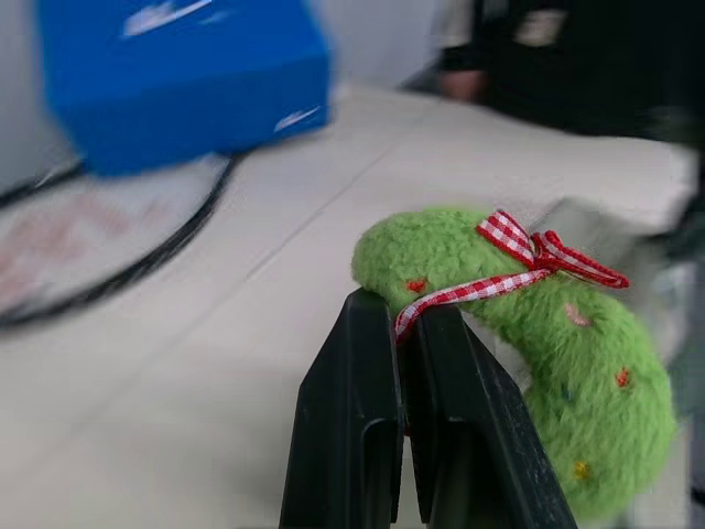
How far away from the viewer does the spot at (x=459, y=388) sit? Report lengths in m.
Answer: Its depth is about 0.064 metres.
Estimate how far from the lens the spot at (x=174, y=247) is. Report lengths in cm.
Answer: Roughly 43.4 centimetres from the viewpoint.
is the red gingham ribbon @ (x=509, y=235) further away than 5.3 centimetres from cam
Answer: yes
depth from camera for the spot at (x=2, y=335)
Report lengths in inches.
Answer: Looks like 14.5 inches.
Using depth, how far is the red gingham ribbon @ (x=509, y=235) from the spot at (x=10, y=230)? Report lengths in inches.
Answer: I'd say 21.5 inches.
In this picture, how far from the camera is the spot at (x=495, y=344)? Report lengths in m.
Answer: Roughly 0.095 metres.
